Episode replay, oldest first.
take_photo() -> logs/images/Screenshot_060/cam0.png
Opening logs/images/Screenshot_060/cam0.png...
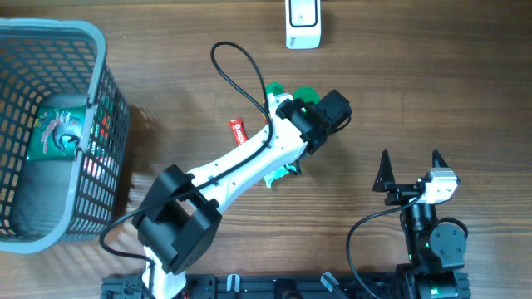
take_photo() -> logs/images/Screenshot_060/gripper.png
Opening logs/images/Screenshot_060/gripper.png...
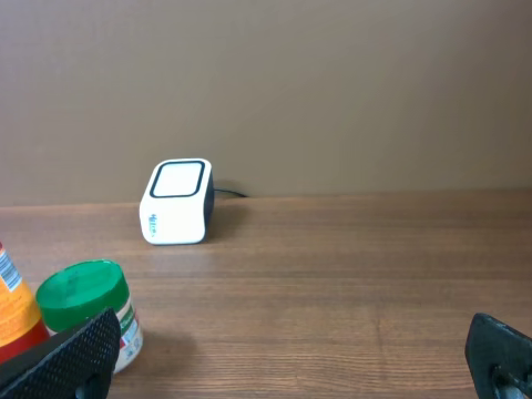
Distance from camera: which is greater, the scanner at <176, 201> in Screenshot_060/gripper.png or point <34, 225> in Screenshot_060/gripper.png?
point <34, 225> in Screenshot_060/gripper.png
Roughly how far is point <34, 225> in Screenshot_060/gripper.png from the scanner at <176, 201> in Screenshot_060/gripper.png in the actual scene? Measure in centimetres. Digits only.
28.4
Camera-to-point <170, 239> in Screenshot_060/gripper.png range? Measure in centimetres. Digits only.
51.5
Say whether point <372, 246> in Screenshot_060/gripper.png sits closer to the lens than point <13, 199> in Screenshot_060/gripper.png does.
yes
